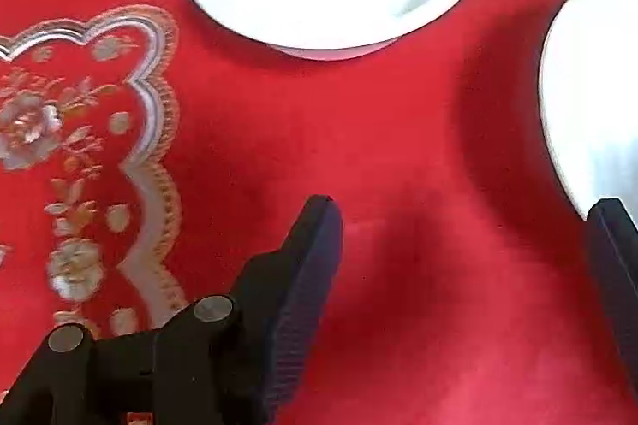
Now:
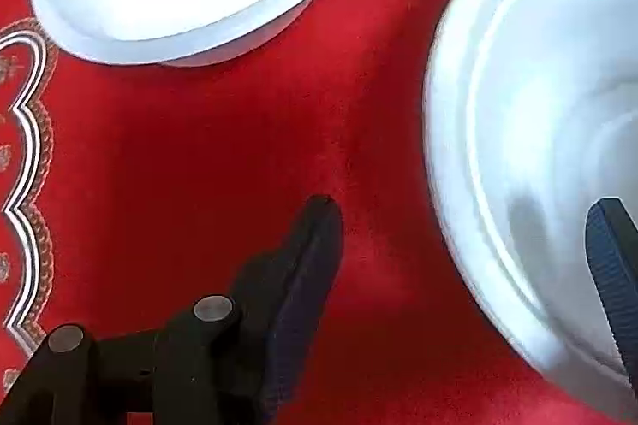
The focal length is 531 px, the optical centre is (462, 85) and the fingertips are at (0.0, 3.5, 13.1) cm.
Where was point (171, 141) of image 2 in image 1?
[297, 119]
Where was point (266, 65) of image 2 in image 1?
[373, 70]
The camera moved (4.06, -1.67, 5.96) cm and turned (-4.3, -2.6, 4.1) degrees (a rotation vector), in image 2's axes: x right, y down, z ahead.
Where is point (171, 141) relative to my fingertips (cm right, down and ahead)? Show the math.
Same point in image 1: (297, 119)
Lens distortion: too large to triangulate
Depth by eye ≈ 16.2 cm
Right of the camera ≈ -10.0 cm
Down from the camera ≈ 1.9 cm
Offset = (right, down, depth) - fingertips = (-10.0, 1.9, 16.2) - (0.0, 3.5, 13.1) = (-10.0, -1.6, 3.1) cm
Between the fingers? no
